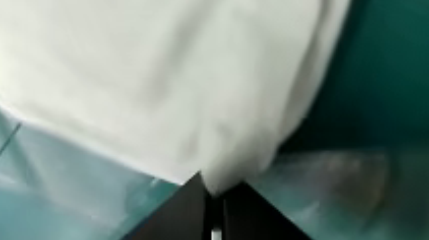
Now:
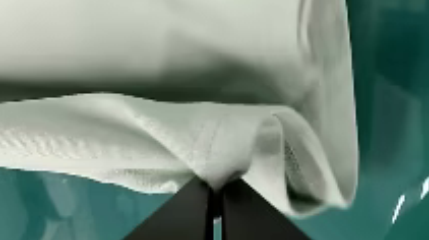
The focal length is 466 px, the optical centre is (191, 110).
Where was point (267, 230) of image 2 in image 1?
on the gripper
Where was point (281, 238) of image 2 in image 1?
on the gripper
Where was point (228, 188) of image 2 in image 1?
on the gripper
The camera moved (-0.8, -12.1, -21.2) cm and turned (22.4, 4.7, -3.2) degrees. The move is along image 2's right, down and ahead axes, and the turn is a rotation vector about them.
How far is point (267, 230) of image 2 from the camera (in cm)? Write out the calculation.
Same point in image 1: it moves with the camera, so can't triangulate
Estimated depth: about 11.4 cm
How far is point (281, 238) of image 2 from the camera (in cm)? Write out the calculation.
Same point in image 1: it moves with the camera, so can't triangulate
Estimated depth: about 11.0 cm
